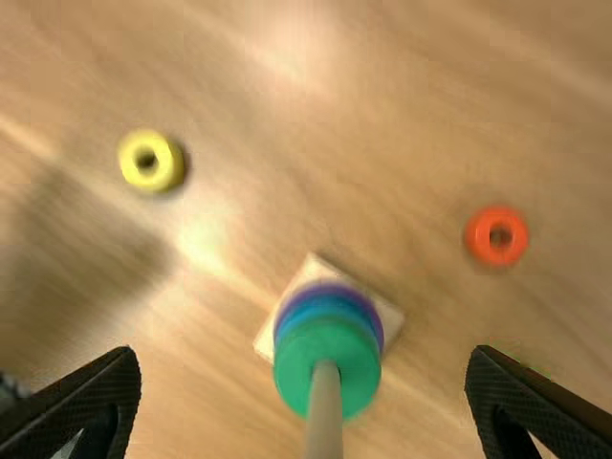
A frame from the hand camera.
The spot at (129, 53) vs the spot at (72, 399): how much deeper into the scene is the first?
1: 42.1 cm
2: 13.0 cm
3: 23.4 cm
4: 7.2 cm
3: 23.4 cm
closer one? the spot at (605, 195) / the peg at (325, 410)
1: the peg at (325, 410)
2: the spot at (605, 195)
1: the peg at (325, 410)
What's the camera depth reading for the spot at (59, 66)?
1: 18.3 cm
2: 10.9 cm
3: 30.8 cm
3: 30.8 cm
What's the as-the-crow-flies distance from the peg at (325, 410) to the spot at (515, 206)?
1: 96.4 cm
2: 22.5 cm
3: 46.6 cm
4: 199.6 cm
2: 22.5 cm
